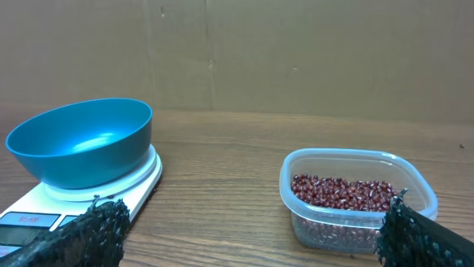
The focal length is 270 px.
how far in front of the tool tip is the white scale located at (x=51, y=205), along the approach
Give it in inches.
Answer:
6.8 in more.
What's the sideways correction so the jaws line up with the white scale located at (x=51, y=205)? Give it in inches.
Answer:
It's 10.0 in to the left.
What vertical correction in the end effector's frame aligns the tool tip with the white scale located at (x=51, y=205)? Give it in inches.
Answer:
The up/down offset of the white scale located at (x=51, y=205) from the tool axis, in the gripper frame, is 6.2 in down.
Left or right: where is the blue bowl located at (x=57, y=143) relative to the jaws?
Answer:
From what I can see, left.
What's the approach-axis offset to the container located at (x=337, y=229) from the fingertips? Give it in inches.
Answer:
4.7 in from the fingertips.
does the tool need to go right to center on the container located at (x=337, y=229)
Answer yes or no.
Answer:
Yes.
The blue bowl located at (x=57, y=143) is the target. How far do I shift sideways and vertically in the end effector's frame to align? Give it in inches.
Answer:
In the end effector's frame, pointing the fingers straight at the blue bowl located at (x=57, y=143) calls for a shift of 11.7 in to the left and 4.8 in down.
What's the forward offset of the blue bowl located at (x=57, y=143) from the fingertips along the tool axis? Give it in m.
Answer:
The blue bowl located at (x=57, y=143) is 0.260 m ahead.
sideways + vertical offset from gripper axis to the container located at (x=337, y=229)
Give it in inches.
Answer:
To center the container located at (x=337, y=229) on the tool axis, the gripper moves 3.0 in to the right and 5.4 in down.
